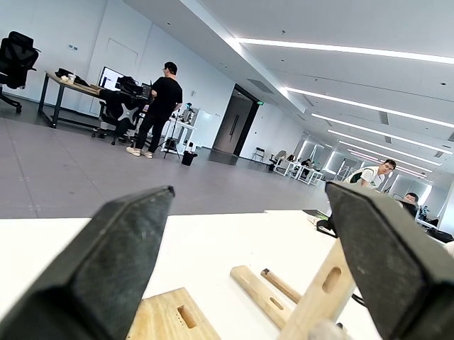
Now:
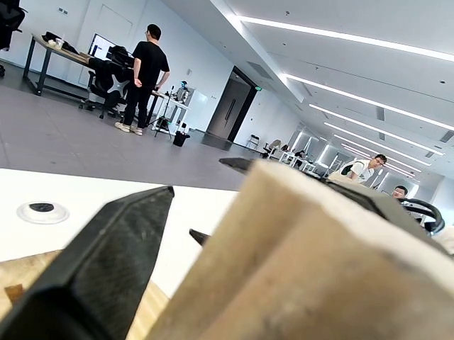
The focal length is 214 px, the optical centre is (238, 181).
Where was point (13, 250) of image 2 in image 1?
hidden
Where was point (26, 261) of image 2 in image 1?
hidden
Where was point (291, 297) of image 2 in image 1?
out of view
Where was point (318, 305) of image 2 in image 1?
out of view
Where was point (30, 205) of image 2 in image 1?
hidden
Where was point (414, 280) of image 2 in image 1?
out of view
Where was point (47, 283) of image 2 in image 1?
on the gripper
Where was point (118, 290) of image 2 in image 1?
on the gripper
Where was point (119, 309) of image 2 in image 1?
on the gripper
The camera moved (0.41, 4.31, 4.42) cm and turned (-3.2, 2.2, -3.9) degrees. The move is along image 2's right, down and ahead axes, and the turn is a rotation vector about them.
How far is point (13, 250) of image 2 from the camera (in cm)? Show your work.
In image 1: hidden, so can't triangulate
Depth by eye: about 24.3 cm
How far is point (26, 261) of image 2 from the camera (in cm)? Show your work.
In image 1: hidden, so can't triangulate
Depth by eye: about 23.9 cm
